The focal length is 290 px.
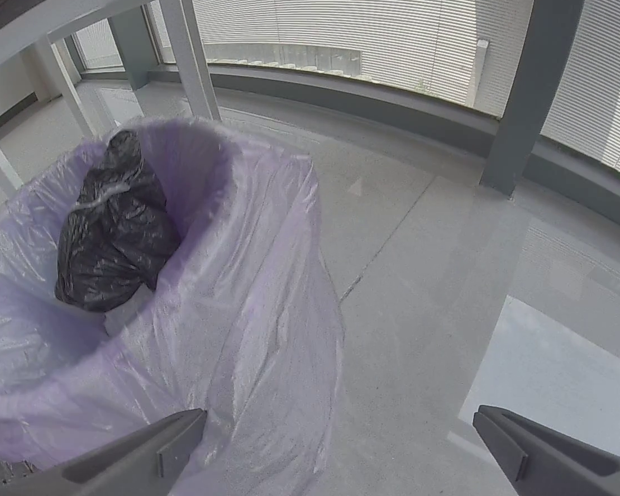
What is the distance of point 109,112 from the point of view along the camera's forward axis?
101.3 cm

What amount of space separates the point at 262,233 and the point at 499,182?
0.479 meters

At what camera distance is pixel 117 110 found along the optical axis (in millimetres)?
1004

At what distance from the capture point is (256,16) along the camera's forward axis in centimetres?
71.5

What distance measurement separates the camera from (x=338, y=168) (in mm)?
538

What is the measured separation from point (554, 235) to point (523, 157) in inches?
5.46

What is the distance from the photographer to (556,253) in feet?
1.161

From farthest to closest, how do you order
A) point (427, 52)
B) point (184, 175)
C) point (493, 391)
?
point (427, 52), point (493, 391), point (184, 175)

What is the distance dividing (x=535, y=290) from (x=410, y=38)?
1.806ft

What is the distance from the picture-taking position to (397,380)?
28.3 cm

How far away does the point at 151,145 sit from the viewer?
0.677 ft

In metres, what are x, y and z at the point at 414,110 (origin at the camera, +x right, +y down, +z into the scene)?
(0.214, -0.293, 0.558)

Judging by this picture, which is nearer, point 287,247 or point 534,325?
point 287,247

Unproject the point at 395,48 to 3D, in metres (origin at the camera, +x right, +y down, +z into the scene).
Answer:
(0.179, -0.444, 0.558)

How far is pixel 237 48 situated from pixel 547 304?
1057mm

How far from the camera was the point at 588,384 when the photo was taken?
0.747ft

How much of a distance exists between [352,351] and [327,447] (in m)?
0.107

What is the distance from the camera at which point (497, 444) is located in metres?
0.066

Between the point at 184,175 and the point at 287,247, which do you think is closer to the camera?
the point at 287,247

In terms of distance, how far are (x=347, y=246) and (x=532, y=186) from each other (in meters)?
0.391

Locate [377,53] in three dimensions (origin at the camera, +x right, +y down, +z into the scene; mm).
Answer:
(147, -451, 590)

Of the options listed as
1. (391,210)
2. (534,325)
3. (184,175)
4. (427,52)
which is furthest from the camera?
(427,52)

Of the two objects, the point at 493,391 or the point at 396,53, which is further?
the point at 396,53
